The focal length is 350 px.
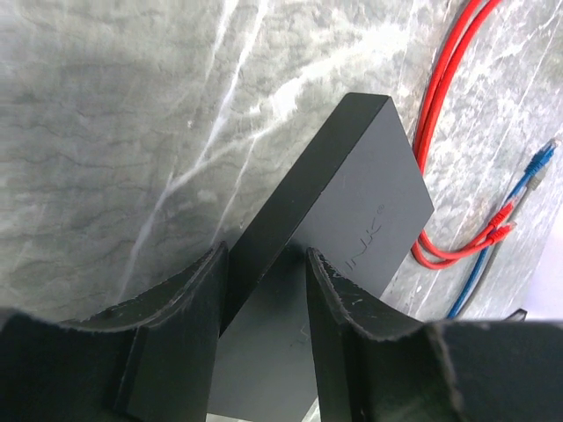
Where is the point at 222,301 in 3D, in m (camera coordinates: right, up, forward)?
(-0.022, -0.034, 0.131)

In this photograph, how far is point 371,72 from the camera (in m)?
0.181

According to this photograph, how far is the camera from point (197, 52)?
0.120 m

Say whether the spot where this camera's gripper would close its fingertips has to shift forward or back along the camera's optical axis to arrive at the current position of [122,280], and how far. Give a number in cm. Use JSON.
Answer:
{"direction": "back", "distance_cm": 2.2}

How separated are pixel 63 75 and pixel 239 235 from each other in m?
0.089

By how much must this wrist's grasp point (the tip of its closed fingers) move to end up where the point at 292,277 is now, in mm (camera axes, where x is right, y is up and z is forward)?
(11, -10, 0)

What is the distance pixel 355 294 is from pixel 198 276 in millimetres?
48

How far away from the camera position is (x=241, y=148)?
0.144 meters

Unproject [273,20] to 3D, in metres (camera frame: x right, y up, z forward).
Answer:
(-0.003, 0.076, 0.135)

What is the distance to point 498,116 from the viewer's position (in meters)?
0.309

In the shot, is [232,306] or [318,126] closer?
[232,306]

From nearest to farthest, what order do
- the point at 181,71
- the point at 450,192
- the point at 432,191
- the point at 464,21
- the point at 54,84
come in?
the point at 54,84
the point at 181,71
the point at 464,21
the point at 432,191
the point at 450,192

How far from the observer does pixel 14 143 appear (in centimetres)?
9.5

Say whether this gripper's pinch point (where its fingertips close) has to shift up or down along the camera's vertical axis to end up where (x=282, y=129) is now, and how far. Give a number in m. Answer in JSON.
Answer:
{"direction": "up", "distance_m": 0.055}

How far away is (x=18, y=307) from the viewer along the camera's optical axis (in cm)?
10.8

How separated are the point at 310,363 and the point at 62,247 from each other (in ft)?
0.424

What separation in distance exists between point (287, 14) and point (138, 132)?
0.077 metres

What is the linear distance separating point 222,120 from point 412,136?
0.143 m

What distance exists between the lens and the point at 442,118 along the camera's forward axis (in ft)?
0.803

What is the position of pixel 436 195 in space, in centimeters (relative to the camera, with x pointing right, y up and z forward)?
(12.6, 1.4, 27.6)

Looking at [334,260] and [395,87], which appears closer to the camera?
[334,260]

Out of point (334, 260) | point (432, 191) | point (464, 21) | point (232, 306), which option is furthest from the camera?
point (432, 191)

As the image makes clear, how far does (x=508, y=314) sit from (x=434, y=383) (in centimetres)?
73.4

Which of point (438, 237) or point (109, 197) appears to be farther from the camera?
point (438, 237)

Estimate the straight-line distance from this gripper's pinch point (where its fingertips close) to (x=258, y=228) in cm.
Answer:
1.3

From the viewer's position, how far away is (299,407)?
185mm

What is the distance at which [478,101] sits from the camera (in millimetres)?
275
